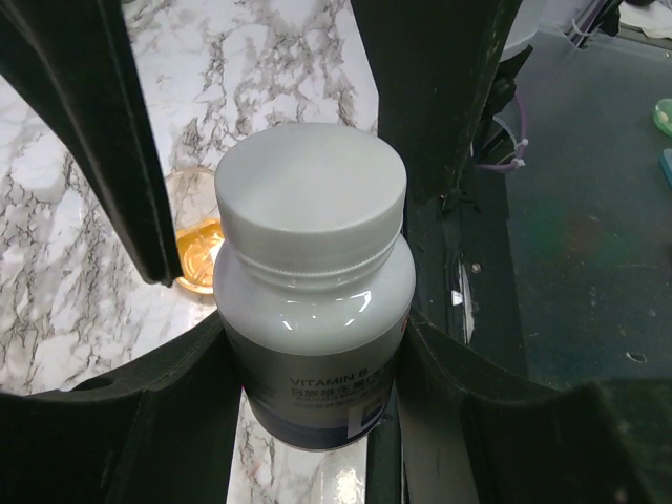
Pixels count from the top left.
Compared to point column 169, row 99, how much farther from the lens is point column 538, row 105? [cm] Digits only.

12.4

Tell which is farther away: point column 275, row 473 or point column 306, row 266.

point column 275, row 473

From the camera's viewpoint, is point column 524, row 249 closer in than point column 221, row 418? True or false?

False.

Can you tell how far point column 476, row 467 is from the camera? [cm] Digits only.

6.1

